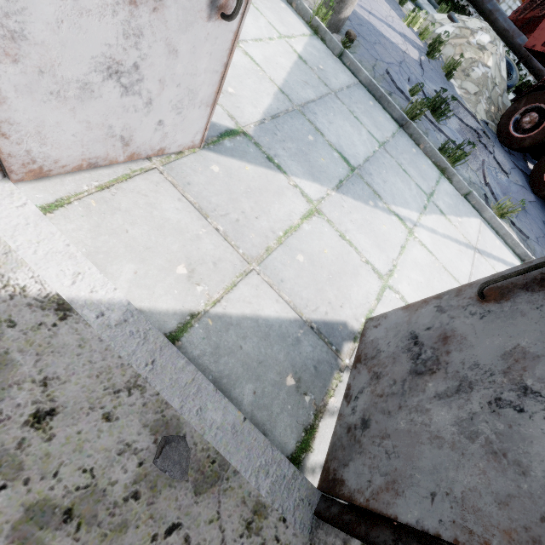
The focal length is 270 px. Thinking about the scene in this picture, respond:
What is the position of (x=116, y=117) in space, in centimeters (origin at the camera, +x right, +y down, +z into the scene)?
(-82, -81, 143)

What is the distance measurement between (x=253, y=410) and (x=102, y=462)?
75cm

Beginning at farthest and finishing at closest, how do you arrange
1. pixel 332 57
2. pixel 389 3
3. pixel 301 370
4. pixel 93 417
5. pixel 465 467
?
pixel 389 3
pixel 332 57
pixel 301 370
pixel 93 417
pixel 465 467

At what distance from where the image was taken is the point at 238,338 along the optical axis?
5.65 feet

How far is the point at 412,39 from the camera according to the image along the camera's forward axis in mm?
7336

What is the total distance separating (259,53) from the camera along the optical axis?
326 cm

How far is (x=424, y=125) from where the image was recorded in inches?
197

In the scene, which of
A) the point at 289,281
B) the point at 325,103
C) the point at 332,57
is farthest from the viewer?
the point at 332,57

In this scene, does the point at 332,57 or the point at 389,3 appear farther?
the point at 389,3

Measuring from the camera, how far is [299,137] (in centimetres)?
294

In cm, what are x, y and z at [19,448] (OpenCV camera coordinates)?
(-97, 67, 104)

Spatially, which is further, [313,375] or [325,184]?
[325,184]

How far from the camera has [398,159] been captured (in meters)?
3.88

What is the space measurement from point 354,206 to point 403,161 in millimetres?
1704

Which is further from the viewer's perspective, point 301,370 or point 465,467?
point 301,370

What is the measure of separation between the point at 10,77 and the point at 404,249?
10.5ft

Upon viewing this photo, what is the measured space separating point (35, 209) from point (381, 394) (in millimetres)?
2089

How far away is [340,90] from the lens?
390cm

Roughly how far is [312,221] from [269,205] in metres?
0.45

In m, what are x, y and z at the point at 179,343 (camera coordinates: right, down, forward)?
(-0.53, 0.40, 1.55)

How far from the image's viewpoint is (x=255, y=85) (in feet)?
9.69

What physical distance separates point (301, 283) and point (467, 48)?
984cm

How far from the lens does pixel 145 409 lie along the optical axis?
1270mm
